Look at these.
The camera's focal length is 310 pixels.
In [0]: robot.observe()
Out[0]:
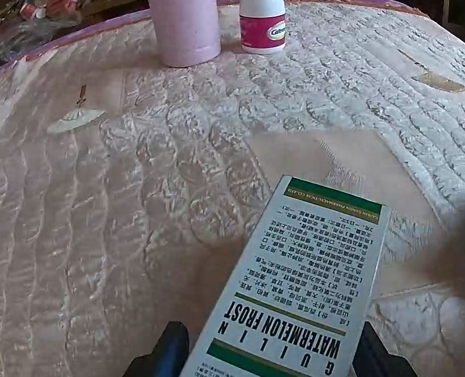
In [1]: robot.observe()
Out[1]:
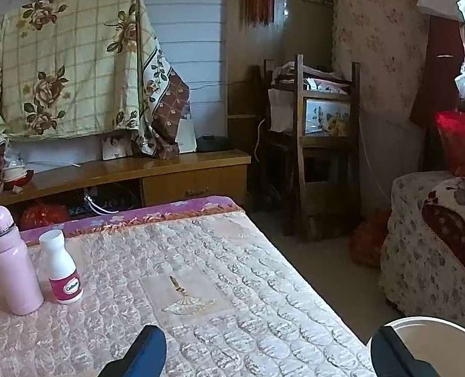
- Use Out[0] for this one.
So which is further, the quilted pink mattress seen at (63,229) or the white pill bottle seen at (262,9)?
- The white pill bottle.
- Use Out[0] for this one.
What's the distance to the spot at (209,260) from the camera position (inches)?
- 6 in.
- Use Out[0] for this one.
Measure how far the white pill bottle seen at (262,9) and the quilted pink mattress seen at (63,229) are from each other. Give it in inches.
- 11 in.
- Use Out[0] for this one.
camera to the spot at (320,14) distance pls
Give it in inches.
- 17 in.
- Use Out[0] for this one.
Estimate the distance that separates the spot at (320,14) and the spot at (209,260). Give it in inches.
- 18 in.
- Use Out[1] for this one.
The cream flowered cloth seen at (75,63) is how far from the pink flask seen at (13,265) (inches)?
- 51 in.
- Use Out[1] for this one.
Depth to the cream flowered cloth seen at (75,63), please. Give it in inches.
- 52 in.
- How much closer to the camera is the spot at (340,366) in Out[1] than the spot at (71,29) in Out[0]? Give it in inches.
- 30 in.
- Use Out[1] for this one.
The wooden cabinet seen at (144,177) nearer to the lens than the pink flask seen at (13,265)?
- No.
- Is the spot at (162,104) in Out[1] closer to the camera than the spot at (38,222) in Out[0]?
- No.
